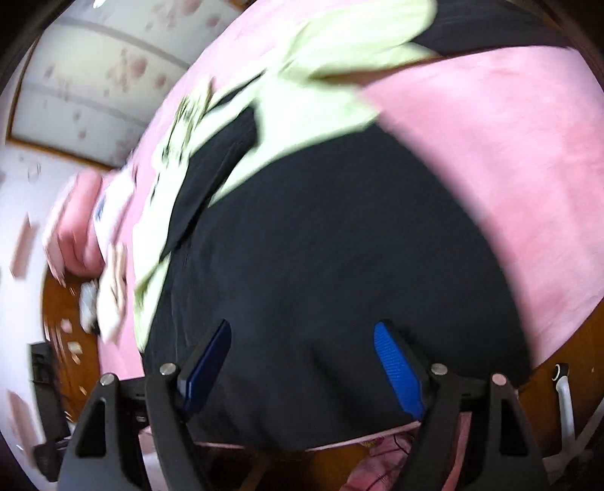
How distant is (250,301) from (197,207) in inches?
6.66

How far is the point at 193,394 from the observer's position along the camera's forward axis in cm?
6.3

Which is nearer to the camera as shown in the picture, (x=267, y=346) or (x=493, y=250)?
(x=493, y=250)

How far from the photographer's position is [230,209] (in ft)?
0.767

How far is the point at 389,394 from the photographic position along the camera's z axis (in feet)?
0.394

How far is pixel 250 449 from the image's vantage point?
0.186m

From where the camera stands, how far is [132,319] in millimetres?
473

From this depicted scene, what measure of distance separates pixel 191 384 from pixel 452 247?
14.1 centimetres

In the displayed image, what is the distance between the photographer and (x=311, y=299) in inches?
6.35

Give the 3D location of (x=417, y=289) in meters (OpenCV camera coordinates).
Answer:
(0.066, 0.018, 0.121)

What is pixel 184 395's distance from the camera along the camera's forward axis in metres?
0.060

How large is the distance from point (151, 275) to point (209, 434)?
0.979 feet

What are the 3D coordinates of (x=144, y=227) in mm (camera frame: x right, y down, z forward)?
(-374, -76, 451)

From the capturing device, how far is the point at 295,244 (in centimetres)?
17.6

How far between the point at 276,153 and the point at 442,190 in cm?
15.5

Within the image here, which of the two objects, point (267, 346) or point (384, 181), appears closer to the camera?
point (384, 181)

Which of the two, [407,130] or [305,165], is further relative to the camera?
[305,165]
